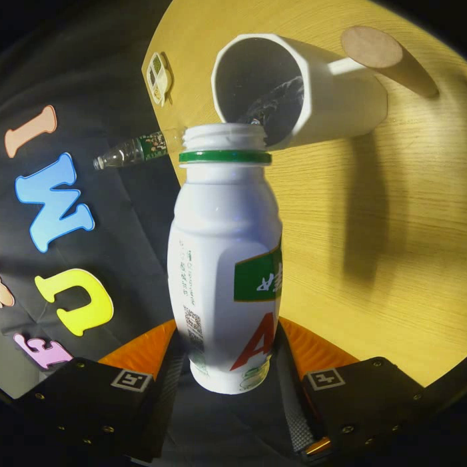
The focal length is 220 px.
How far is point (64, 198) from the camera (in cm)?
61.5
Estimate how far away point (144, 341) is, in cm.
10.5
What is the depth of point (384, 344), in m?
0.250
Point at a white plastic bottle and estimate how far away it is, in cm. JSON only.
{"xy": [223, 254], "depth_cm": 8.2}
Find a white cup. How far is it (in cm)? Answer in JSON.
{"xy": [310, 93], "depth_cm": 8.0}
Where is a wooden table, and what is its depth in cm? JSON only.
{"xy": [420, 241], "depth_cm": 16.4}
